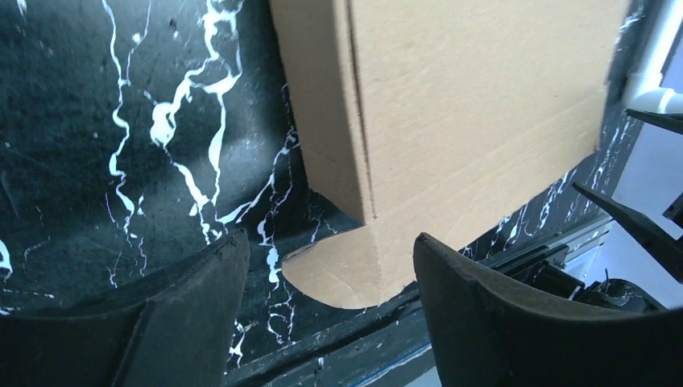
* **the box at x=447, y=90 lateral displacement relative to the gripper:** 6.0 centimetres to the right.
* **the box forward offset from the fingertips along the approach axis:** 7.5 centimetres.
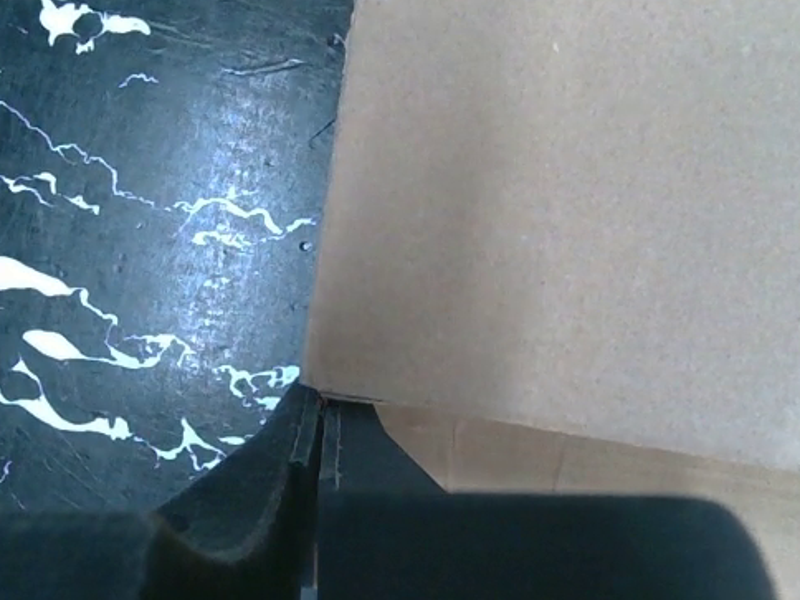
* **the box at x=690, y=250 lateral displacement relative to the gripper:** 5.8 centimetres to the right.
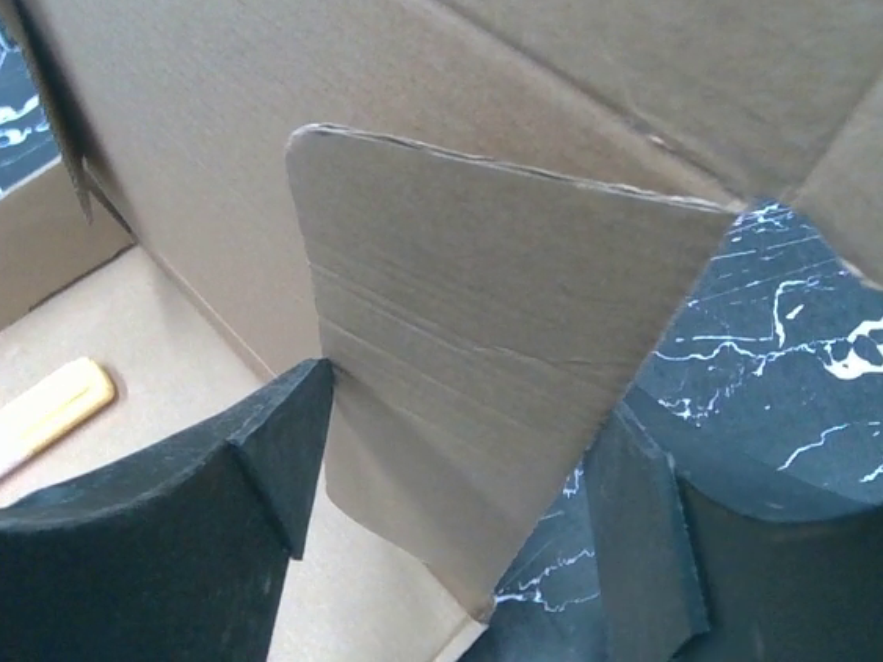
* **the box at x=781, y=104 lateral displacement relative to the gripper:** 3.4 centimetres to the right.
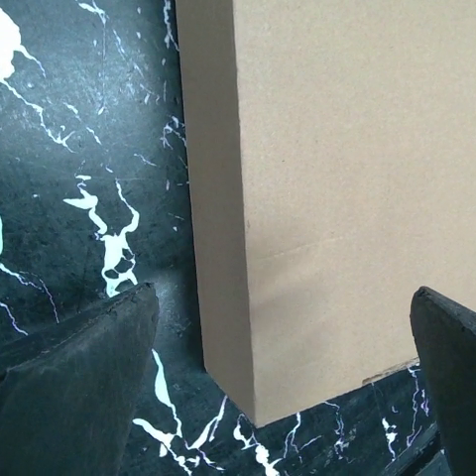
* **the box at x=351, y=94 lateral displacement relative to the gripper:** 2.9 centimetres to the right.
